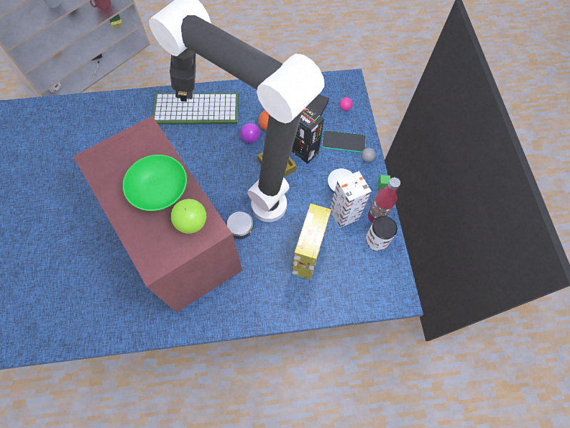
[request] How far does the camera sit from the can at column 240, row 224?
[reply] Approximately 132 cm
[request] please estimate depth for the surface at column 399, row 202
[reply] Approximately 216 cm
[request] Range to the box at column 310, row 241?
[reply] Approximately 111 cm
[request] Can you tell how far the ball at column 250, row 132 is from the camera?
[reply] Approximately 142 cm
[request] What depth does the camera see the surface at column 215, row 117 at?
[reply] Approximately 150 cm
